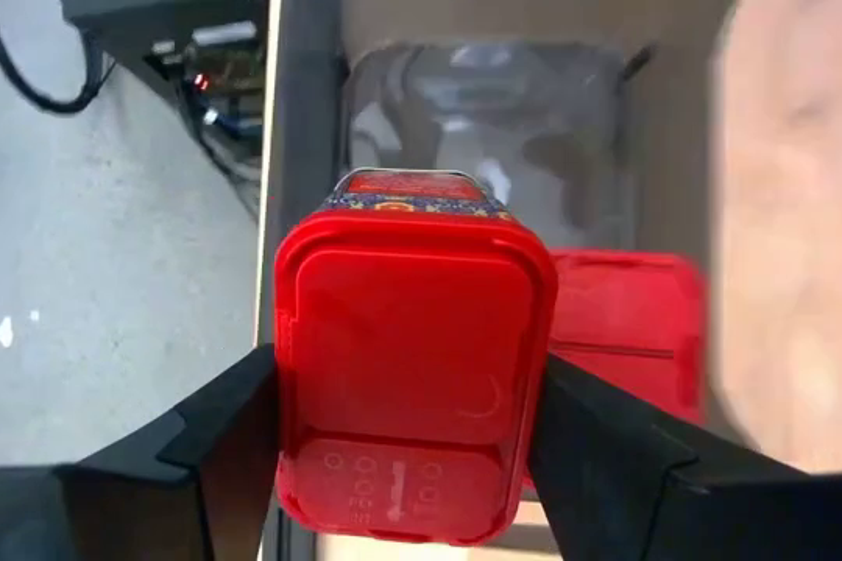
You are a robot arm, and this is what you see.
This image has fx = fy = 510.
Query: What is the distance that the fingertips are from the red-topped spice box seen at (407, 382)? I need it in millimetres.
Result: About 22 mm.
